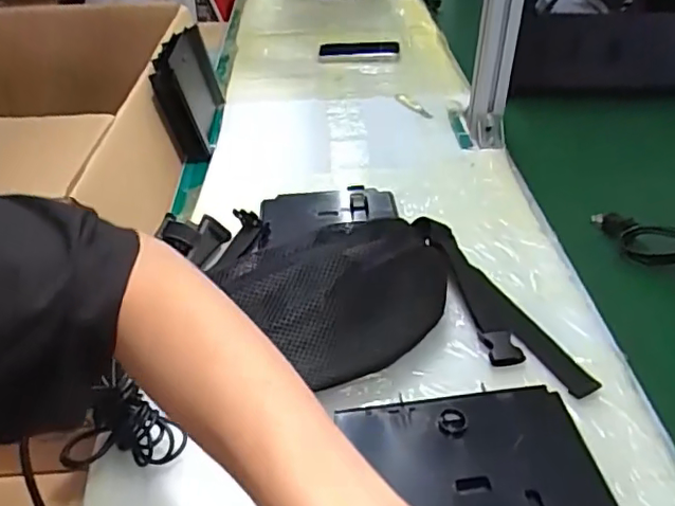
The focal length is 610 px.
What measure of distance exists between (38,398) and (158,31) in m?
0.837

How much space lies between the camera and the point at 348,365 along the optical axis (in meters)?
0.487

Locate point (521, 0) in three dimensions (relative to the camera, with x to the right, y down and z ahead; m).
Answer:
(0.224, -0.307, 0.745)

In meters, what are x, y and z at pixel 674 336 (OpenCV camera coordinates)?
(0.319, 0.079, 0.579)

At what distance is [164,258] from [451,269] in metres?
0.330

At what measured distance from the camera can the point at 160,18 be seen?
0.998 meters

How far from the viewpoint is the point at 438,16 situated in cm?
136.5

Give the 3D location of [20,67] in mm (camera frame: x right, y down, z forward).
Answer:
(-558, -327, 1077)

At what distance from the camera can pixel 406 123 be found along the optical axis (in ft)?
2.891

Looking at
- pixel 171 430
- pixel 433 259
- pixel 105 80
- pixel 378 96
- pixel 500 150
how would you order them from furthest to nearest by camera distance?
1. pixel 105 80
2. pixel 378 96
3. pixel 500 150
4. pixel 433 259
5. pixel 171 430

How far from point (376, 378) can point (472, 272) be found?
172 millimetres

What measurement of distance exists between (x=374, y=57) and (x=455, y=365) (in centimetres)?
69.9

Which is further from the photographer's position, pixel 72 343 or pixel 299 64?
pixel 299 64

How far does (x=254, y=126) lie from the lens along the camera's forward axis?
1028 millimetres

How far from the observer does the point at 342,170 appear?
2.598 ft

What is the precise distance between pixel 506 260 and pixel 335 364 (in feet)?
0.770

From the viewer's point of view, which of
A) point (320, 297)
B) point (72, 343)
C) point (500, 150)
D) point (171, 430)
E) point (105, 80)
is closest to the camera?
point (72, 343)

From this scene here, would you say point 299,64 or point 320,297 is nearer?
point 320,297

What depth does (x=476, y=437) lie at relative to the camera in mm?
433

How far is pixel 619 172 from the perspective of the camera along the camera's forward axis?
1.049 metres

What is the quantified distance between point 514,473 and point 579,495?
0.043 metres

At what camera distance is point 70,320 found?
28.5 centimetres

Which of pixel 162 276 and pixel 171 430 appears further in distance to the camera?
pixel 171 430
